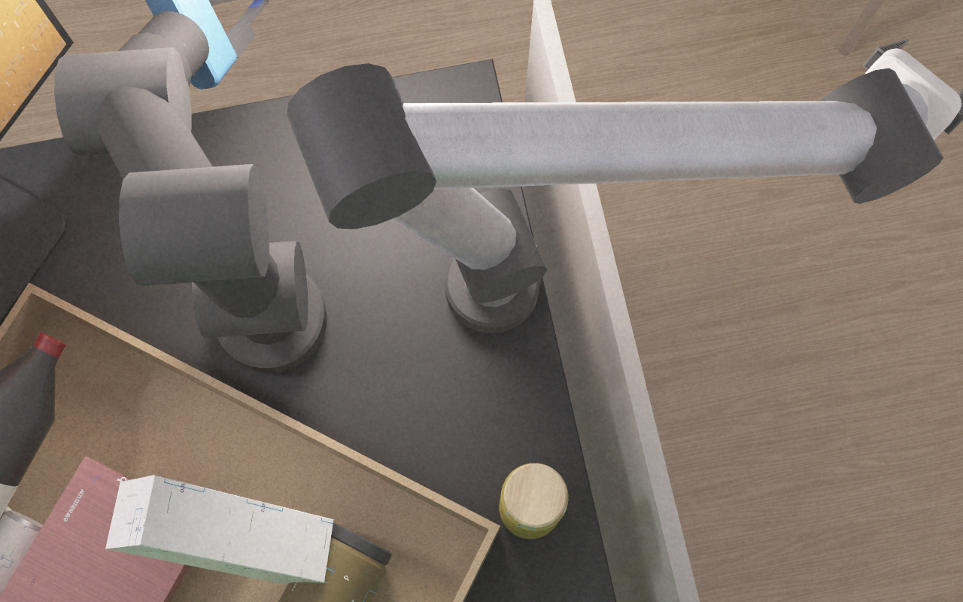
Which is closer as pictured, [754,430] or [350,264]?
[350,264]

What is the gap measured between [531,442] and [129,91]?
585 mm

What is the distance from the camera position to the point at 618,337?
1231 mm

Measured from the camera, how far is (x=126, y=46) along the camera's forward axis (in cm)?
113.3

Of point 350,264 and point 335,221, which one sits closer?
point 335,221

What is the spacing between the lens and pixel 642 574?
53.97 inches

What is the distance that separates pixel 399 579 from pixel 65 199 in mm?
621

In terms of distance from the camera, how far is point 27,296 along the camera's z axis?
127.5 cm

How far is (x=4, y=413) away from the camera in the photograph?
3.842ft

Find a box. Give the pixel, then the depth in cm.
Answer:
[219, 531], 109.8 cm

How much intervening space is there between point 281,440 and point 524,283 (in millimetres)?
345

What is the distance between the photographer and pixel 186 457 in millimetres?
1297

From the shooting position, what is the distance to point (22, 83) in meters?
1.28

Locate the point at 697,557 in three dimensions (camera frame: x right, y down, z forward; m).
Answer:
(0.418, 0.495, 2.171)

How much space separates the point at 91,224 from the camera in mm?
1378

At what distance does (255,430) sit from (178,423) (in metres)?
0.09

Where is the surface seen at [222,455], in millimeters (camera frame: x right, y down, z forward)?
(-299, 178, 1297)

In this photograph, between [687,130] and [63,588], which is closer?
[687,130]
